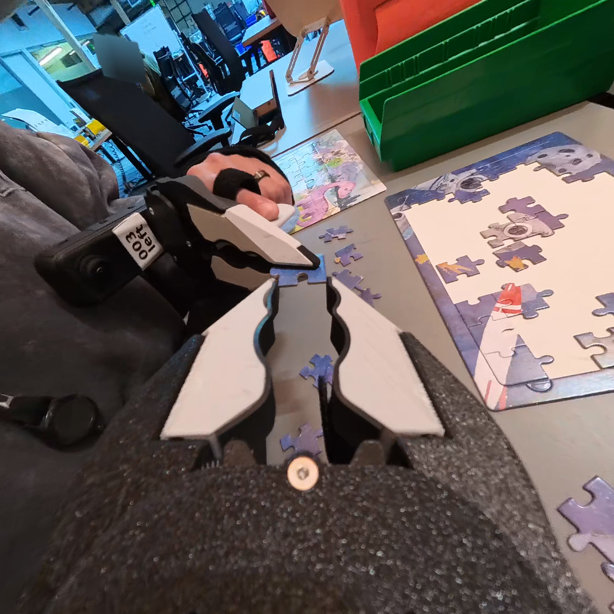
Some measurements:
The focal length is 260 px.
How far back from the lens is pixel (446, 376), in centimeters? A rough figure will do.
8 centimetres
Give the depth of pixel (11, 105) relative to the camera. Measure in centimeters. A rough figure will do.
407 centimetres
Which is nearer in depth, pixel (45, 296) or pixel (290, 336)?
Pixel (45, 296)
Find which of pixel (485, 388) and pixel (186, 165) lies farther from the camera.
Pixel (186, 165)
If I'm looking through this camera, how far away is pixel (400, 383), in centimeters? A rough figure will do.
8 centimetres
